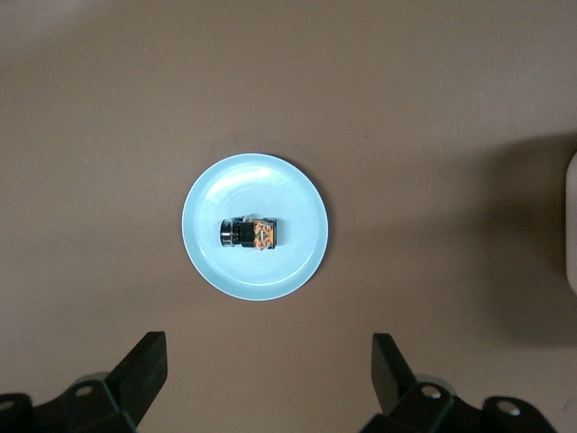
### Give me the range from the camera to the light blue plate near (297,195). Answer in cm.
Approx. 43.1 centimeters

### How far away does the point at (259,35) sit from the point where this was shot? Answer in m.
Approx. 0.413 meters

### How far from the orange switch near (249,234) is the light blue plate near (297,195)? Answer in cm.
Approx. 7.6 centimeters

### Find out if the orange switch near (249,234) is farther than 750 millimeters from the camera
No

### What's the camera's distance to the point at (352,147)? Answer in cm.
Approx. 42.1 centimeters

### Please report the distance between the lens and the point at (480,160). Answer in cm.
Approx. 40.6 centimeters

